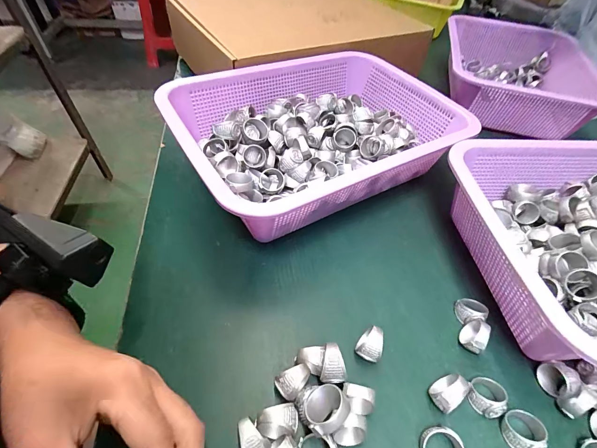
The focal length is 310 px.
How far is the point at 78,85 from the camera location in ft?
5.74

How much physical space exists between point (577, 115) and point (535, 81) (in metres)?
0.19

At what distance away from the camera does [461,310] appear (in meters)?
0.26

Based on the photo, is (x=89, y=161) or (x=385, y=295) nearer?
(x=385, y=295)

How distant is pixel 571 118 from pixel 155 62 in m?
1.98

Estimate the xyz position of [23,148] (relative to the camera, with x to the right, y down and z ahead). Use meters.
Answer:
(-0.923, -0.252, 1.059)

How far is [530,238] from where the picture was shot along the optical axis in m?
0.30

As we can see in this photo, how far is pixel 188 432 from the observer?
15.6 cm

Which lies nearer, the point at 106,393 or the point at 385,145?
the point at 106,393

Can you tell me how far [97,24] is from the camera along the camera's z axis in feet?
6.49

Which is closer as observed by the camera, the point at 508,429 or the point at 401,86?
the point at 508,429

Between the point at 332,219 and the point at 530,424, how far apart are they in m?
0.23

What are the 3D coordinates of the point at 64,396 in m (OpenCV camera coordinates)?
(-0.112, 0.083, 0.149)

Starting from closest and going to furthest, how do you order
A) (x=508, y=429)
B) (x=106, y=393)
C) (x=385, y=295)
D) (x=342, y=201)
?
(x=106, y=393)
(x=508, y=429)
(x=385, y=295)
(x=342, y=201)

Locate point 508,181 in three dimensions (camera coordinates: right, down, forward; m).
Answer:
(0.231, -0.047, 0.334)

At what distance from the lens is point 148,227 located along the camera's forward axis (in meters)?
0.31

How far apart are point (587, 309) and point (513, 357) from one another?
74 mm

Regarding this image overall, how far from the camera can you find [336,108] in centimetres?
39.3

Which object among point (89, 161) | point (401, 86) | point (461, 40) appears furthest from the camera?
point (89, 161)

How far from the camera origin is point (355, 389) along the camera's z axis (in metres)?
0.21

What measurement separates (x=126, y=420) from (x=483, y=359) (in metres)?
0.25

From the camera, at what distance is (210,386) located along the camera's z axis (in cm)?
22.4

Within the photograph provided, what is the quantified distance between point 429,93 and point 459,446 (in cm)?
36.4
